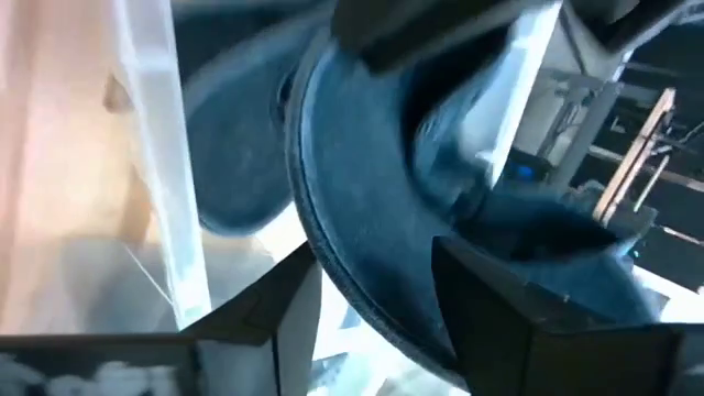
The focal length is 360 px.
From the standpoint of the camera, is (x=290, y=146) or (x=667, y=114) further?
(x=667, y=114)

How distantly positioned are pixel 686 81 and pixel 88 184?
3.728m

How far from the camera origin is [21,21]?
17.5cm

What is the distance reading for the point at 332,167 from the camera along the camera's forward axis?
0.356 feet

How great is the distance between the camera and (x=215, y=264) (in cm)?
32.8

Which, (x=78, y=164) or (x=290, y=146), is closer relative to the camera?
(x=290, y=146)

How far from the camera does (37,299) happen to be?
237 millimetres

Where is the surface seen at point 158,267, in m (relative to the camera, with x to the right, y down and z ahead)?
(-0.156, 0.055, 0.289)

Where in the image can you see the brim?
[369, 319]

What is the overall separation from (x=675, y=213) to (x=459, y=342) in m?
3.778

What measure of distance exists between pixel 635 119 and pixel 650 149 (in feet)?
0.858

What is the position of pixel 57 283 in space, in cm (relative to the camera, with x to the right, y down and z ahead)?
(-20.0, 5.7, 24.1)

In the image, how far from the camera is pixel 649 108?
277.9 centimetres

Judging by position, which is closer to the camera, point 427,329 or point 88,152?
point 427,329

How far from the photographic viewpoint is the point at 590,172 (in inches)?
117.97

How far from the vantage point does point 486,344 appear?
75 mm

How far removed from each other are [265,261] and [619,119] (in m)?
3.443

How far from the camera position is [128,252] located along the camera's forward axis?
26.5 cm
